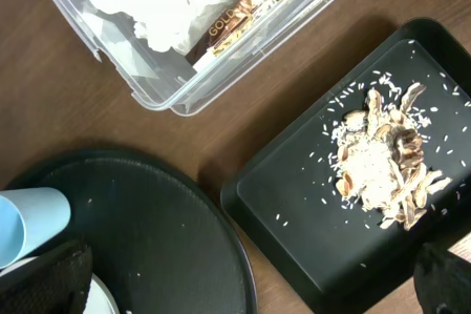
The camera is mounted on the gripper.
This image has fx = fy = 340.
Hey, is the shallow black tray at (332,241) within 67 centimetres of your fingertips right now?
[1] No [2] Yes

2

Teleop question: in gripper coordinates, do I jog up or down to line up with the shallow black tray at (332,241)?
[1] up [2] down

2

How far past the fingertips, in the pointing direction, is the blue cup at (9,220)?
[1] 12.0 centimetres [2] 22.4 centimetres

2

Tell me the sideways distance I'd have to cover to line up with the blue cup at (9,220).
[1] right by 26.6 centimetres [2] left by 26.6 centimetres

2

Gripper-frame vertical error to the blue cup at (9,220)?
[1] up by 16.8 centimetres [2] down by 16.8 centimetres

2

